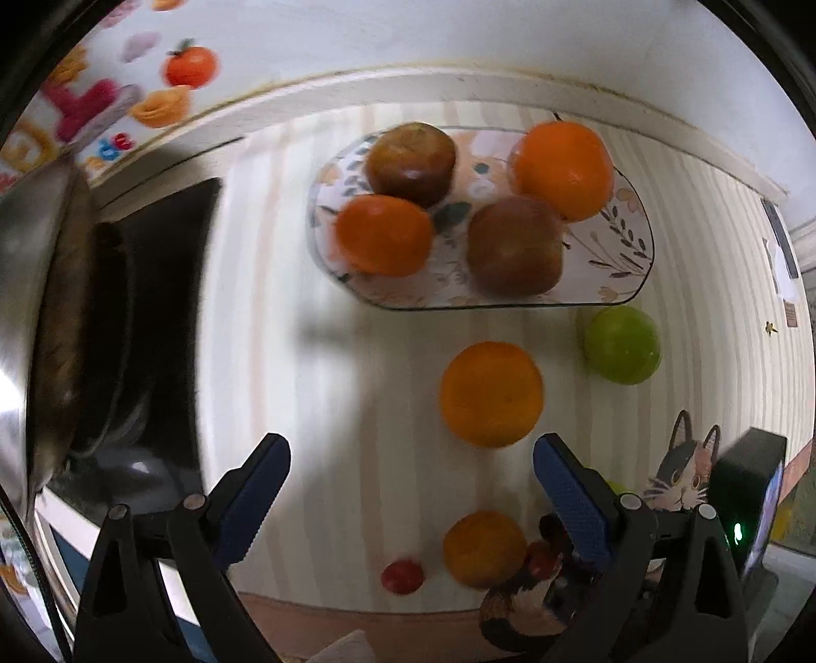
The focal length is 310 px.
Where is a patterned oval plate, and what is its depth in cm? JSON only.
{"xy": [607, 249], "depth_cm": 21.7}
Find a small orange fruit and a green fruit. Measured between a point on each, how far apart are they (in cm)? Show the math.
Small orange fruit: at (491, 394), depth ≈ 16.6 cm
Green fruit: at (621, 341), depth ≈ 17.0 cm
Difference across the image ≈ 9.8 cm
Depth difference = 17.0 - 16.6 = 0.4 cm
Straight-line distance = √(difference across the image² + depth difference²) = √(9.8² + 0.4²) = 9.8 cm
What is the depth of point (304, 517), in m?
0.205
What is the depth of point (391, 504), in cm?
20.6
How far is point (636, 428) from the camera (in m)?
0.207
